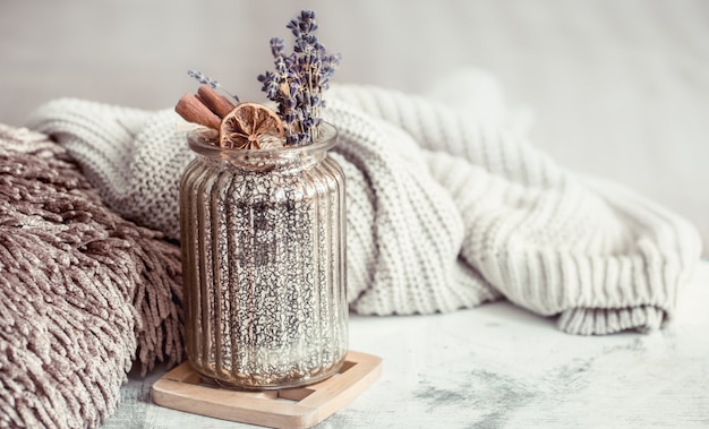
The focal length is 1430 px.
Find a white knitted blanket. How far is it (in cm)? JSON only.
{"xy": [433, 212], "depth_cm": 104.3}
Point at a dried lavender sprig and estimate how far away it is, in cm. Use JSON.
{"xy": [300, 79], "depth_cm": 88.7}
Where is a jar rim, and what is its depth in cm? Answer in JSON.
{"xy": [278, 152], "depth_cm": 87.2}
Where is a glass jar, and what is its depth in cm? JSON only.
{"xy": [264, 264], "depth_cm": 88.4}
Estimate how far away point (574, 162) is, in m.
1.295
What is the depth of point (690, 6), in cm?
125.6
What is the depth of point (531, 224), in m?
1.090
